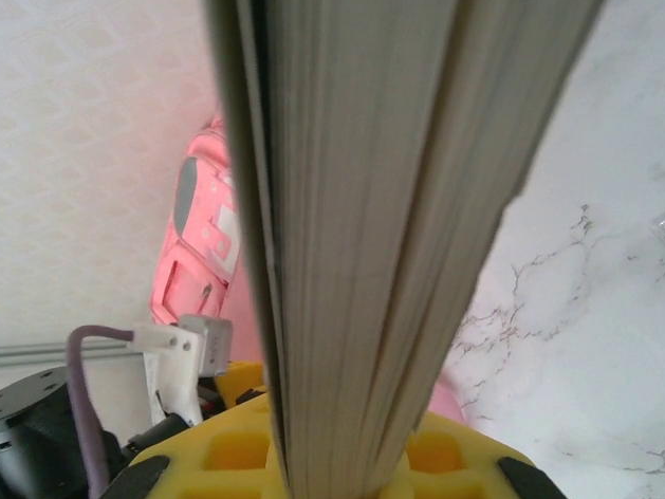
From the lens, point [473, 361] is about 27.9 cm away.
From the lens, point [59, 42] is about 40.1 cm away.
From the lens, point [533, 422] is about 24.6 cm away.
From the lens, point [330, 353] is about 5.2 cm away.
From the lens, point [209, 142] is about 50.1 cm away.
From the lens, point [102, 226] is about 61.6 cm away.
